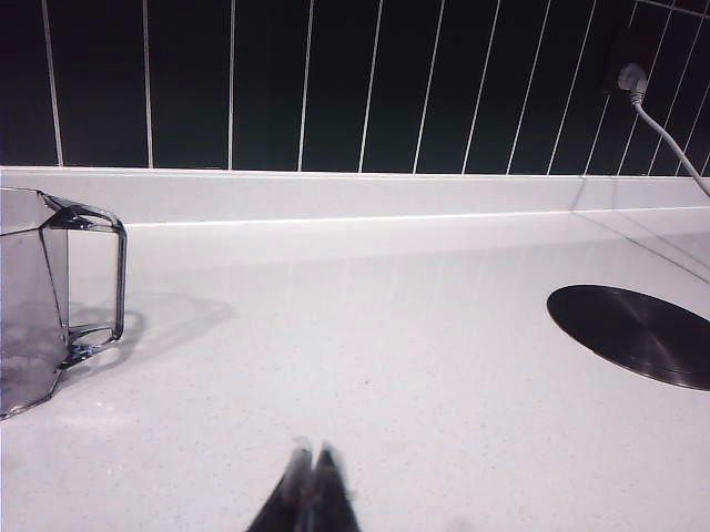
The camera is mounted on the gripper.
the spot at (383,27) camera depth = 21.3 in.
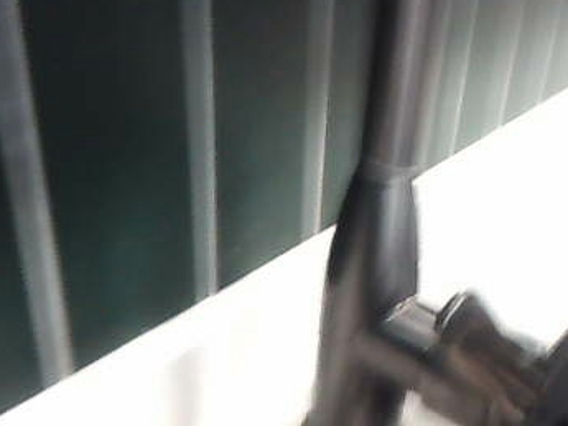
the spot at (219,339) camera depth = 13.2 in.
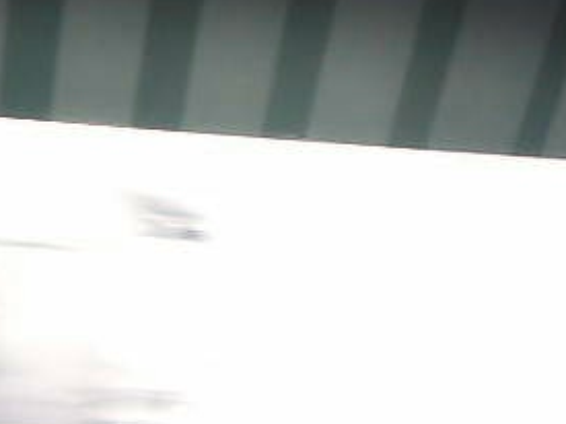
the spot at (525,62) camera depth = 22.9 in.
